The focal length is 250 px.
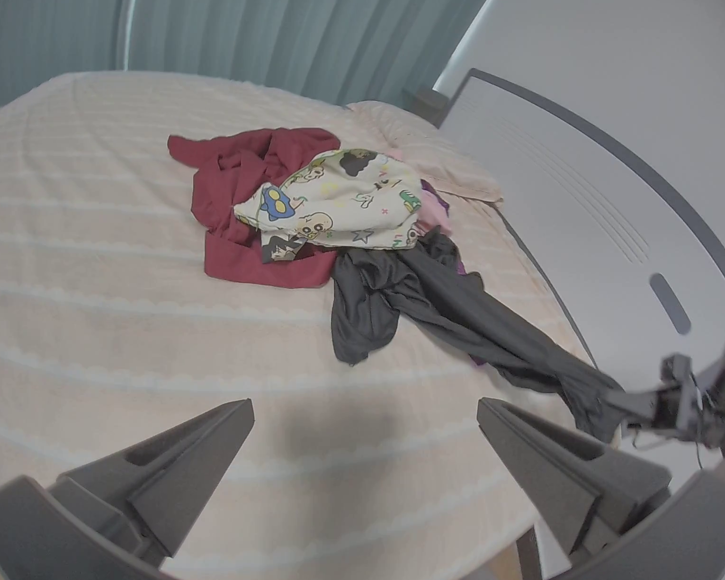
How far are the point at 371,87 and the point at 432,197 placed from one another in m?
1.272

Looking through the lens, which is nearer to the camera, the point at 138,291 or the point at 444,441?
the point at 138,291

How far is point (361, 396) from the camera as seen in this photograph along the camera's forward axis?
25.4 cm

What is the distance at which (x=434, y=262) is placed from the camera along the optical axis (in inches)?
13.13

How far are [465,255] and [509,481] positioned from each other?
0.448 metres

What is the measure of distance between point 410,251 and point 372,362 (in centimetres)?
16.1

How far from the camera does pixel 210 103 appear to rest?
54.5 centimetres

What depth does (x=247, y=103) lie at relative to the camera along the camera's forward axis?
2.075 feet

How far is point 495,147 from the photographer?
80.2cm

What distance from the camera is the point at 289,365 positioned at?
0.796ft

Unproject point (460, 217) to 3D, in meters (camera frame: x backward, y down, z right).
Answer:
(-0.672, -0.212, 0.288)

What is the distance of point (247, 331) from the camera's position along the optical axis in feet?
0.800

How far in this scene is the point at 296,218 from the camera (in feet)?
0.856

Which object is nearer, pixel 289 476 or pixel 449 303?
pixel 289 476

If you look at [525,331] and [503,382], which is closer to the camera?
[525,331]

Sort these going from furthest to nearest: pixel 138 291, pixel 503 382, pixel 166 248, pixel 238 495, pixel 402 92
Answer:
pixel 402 92 > pixel 503 382 > pixel 166 248 > pixel 138 291 > pixel 238 495

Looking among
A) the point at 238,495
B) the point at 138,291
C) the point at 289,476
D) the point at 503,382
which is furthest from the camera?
the point at 503,382

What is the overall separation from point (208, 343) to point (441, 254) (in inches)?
13.02

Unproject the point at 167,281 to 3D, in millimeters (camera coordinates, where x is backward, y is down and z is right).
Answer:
(-233, -8, -220)

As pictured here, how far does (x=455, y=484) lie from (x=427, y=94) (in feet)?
5.600

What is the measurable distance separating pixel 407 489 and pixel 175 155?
600 mm

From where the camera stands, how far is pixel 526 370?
0.853ft

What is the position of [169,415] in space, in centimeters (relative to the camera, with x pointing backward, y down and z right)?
(-16.7, 11.1, -16.8)
